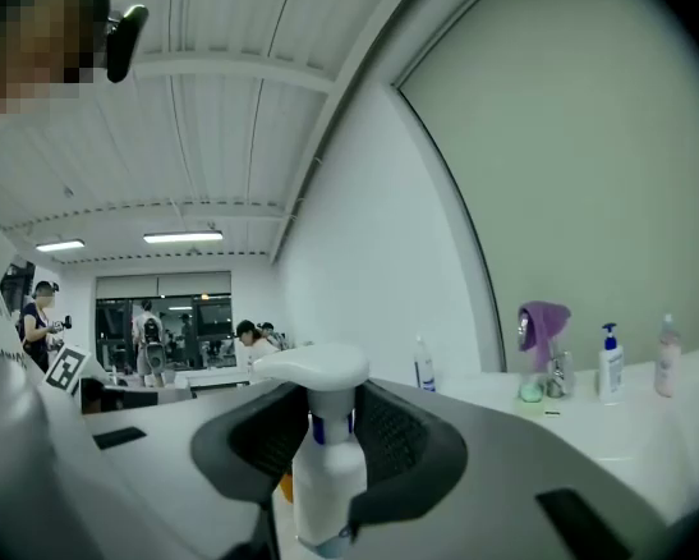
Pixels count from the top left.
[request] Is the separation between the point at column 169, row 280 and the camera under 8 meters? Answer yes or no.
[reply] Yes
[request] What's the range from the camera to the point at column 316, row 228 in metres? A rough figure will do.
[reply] 2.1 meters
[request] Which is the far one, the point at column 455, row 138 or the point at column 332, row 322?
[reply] The point at column 332, row 322
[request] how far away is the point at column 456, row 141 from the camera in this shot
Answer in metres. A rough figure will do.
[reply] 0.8 meters
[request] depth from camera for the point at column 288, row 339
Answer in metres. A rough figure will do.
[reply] 3.8 meters
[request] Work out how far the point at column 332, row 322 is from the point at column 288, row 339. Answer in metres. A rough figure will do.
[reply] 2.5 meters
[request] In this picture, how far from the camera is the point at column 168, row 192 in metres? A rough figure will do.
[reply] 1.7 meters
